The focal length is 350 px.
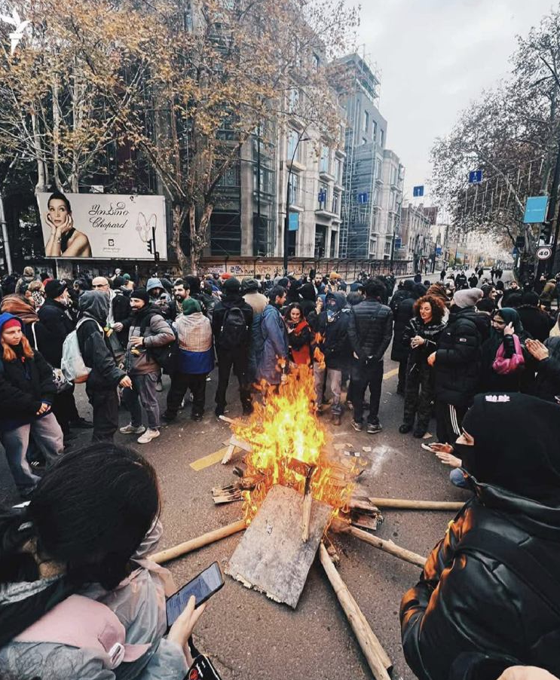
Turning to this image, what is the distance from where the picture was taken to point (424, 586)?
58.5 inches

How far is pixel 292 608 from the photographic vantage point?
2.45m

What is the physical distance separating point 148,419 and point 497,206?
83.0 ft

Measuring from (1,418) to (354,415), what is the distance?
14.5 feet

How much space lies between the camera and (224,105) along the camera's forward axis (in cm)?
1462

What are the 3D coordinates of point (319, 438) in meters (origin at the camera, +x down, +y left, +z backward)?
(1.15, -0.46, -4.01)

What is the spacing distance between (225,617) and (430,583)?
1.68m

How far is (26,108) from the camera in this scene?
13706 mm

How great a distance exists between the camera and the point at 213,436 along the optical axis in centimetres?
509

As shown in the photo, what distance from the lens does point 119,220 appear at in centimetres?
1848

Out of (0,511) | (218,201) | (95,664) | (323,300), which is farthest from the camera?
(218,201)

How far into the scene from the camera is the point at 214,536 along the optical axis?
299 cm

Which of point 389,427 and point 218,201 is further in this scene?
point 218,201

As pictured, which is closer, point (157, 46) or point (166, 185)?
point (157, 46)

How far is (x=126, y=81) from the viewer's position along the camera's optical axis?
54.0 ft

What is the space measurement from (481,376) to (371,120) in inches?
2218

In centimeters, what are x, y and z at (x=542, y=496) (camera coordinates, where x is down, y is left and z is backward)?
(56, -93, -121)

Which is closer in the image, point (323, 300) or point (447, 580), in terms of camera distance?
point (447, 580)

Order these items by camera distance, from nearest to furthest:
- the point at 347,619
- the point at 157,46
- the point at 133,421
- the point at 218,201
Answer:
the point at 347,619, the point at 133,421, the point at 157,46, the point at 218,201

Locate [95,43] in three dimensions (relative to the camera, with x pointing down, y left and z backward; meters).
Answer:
(-9.51, 5.95, -11.78)

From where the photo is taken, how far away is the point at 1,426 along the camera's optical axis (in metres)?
3.30

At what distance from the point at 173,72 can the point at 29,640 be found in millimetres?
14881

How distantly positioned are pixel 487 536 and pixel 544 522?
6.8 inches
